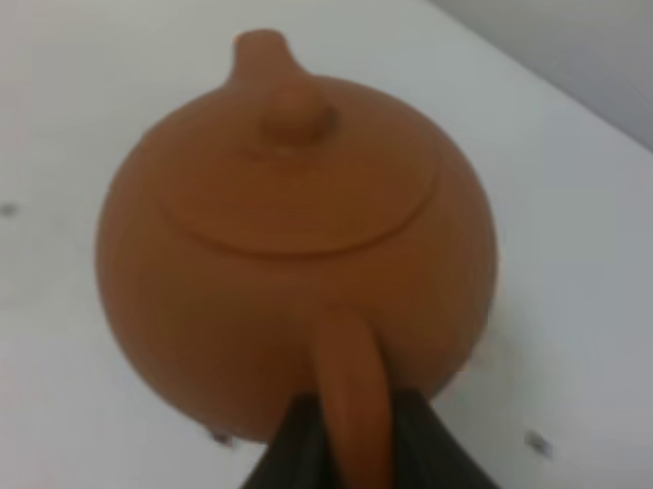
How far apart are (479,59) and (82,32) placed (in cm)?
22.7

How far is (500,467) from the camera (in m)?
0.27

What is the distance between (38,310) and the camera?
10.92 inches

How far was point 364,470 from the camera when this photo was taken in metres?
0.10

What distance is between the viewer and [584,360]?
30.5 cm

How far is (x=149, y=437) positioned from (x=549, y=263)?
0.20 metres

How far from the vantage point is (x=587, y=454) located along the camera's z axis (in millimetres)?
278

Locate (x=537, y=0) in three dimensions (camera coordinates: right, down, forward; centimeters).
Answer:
(12.7, -14.7, 42.3)

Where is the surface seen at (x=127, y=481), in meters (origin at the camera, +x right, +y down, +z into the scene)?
(-0.069, 0.083, 0.244)

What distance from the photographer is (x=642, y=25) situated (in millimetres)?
389

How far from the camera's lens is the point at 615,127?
43.0cm

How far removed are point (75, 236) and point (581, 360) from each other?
0.23 meters

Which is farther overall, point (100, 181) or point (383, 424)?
point (100, 181)

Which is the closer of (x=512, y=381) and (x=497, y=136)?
(x=512, y=381)

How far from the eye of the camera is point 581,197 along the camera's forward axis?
0.36 meters

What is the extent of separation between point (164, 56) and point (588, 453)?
28.4cm

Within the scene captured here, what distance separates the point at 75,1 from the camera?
1.289 ft

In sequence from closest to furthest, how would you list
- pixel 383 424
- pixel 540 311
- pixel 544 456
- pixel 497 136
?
1. pixel 383 424
2. pixel 544 456
3. pixel 540 311
4. pixel 497 136

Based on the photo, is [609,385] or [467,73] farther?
[467,73]

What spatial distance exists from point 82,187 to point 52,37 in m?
0.11

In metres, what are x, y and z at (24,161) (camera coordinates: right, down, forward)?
(-0.138, -0.038, 0.320)

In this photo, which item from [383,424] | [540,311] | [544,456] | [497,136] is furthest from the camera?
[497,136]

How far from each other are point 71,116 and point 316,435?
287mm
